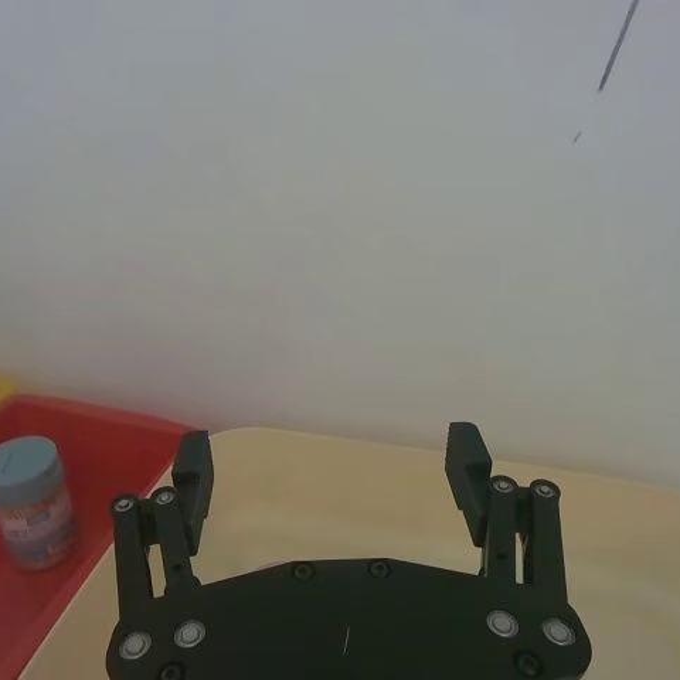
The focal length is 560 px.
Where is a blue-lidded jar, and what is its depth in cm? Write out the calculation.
Position in the image: (19, 473)
Opposite edges: (9, 440), (50, 565)
Size in pixels = √((50 - 9)² + (565 - 440)²) = 132 px
Actual size ≈ 8.9 cm
Depth = focal length × actual size / size in pixels = 560 × 8.9 / 132 = 37.8 cm
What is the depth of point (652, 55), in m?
0.273
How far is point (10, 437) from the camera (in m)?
0.443
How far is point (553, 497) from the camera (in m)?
0.143
